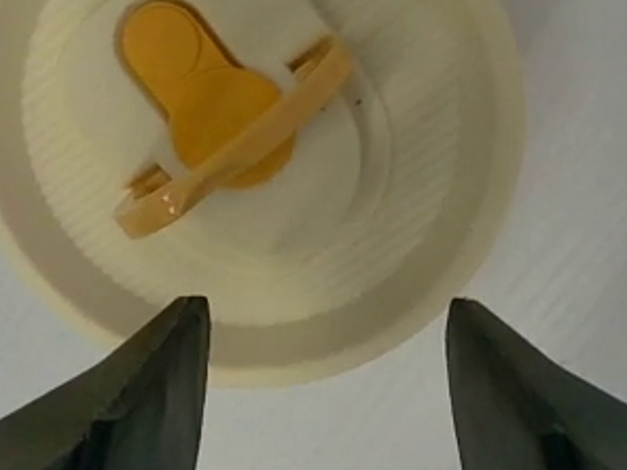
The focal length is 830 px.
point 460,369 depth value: 14 cm.
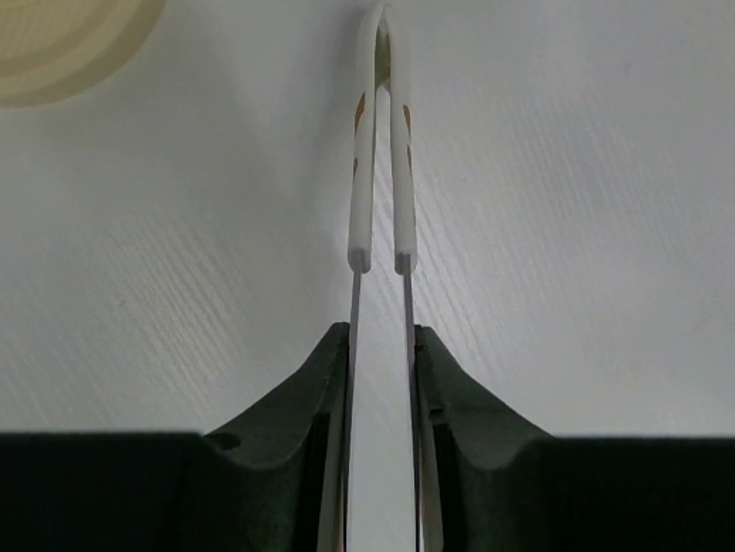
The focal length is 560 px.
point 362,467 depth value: 23 cm.
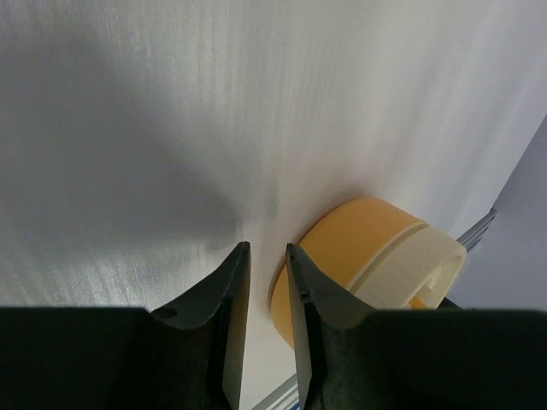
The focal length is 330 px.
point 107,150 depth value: 9 cm.
